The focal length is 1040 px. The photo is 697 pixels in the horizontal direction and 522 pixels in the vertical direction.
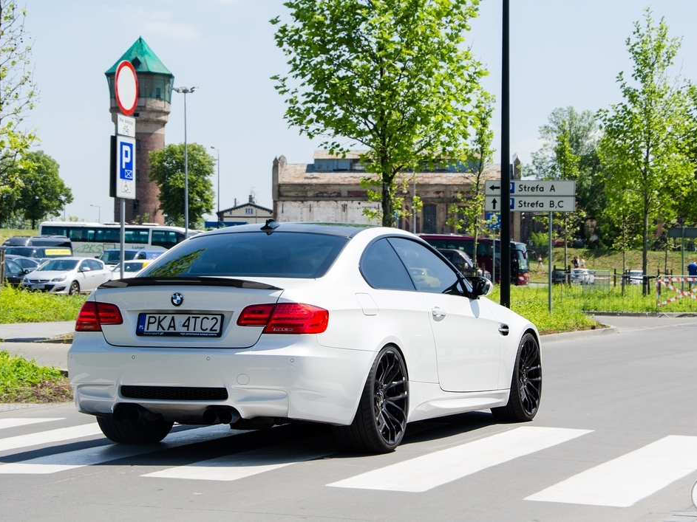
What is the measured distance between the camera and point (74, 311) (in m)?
24.0

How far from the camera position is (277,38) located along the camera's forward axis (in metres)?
22.3

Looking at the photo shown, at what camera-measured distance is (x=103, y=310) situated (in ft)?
21.8

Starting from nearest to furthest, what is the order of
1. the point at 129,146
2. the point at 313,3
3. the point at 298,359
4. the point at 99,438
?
the point at 298,359 → the point at 99,438 → the point at 129,146 → the point at 313,3

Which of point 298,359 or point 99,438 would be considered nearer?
point 298,359

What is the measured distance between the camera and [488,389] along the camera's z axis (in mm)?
8142

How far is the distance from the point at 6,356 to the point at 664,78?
1133 inches

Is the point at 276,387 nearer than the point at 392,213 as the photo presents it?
Yes

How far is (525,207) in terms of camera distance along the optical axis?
22.9 meters

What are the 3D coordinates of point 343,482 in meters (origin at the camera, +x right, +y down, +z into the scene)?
(-0.03, 1.25, 5.88)

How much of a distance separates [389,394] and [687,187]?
1257 inches

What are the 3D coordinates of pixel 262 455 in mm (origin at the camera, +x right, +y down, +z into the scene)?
(-566, 1288, 6880)

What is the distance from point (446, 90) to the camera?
885 inches

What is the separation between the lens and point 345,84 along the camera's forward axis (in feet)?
72.4

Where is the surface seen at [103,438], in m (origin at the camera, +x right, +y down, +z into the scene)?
(-1.81, 1.32, 7.70)

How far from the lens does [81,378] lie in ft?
21.7

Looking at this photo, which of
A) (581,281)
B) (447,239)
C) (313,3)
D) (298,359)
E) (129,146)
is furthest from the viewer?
(447,239)

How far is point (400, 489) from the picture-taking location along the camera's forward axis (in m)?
5.70

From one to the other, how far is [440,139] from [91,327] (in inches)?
667

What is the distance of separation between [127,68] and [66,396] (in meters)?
5.28

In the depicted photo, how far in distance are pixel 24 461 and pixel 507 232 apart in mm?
14198

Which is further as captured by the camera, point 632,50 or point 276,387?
point 632,50

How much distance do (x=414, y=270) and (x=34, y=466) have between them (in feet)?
9.75
